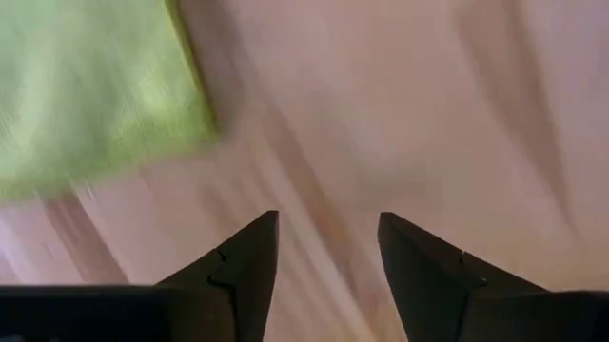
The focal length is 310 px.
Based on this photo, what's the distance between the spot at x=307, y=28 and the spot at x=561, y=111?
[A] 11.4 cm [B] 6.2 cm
[A]
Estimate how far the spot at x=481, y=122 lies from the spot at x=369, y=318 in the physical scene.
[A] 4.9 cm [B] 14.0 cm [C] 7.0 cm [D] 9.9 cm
[D]
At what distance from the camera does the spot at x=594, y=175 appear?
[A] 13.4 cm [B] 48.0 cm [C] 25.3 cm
[A]
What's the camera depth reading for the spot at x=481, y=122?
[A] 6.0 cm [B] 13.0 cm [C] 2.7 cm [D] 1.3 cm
[B]
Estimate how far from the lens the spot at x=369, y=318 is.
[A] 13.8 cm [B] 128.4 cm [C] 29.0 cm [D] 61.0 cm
[A]
